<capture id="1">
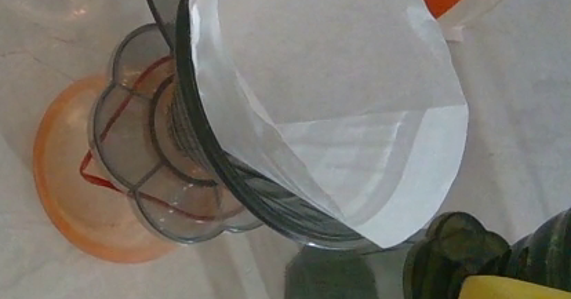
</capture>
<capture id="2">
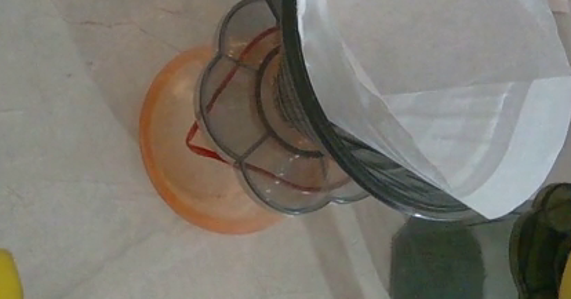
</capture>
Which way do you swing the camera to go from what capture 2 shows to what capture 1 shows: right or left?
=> right
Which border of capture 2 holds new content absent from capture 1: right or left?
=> left
